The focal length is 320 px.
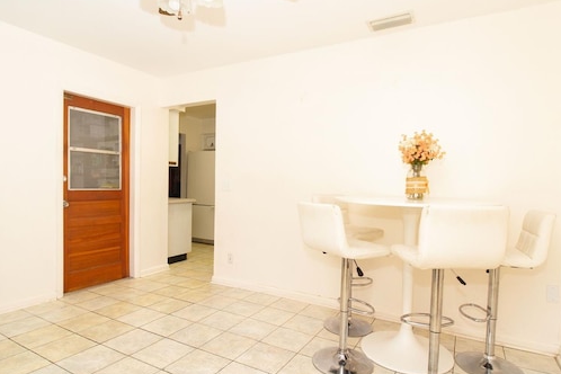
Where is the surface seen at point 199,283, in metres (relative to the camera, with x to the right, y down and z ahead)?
(-0.96, 1.15, 3.78)

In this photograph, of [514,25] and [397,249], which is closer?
[397,249]

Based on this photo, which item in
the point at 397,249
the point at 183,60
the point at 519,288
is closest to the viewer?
the point at 397,249

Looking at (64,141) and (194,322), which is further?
(64,141)

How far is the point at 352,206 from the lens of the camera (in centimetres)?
306

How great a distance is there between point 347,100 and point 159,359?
2616 mm

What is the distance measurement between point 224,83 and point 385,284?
2748 millimetres

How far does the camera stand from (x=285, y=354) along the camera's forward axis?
220 centimetres

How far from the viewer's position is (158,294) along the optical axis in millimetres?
3339

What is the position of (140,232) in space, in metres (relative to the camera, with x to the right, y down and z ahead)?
(-1.72, 0.57, 3.93)

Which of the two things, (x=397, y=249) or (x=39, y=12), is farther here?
(x=39, y=12)

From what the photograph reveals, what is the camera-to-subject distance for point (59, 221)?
319 cm

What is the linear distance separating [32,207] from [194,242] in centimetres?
361

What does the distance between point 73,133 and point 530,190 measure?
4184 millimetres

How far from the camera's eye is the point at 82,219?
3.47 m

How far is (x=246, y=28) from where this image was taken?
2900mm

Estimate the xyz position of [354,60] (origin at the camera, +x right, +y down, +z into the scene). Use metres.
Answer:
(0.68, -1.17, 3.07)

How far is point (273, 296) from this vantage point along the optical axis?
338cm

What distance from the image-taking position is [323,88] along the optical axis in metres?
3.21

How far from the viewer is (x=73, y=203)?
133 inches

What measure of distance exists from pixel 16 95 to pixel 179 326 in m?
2.50

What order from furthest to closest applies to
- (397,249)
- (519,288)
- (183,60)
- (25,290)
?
(183,60) → (25,290) → (519,288) → (397,249)

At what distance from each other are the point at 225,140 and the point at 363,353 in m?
2.60
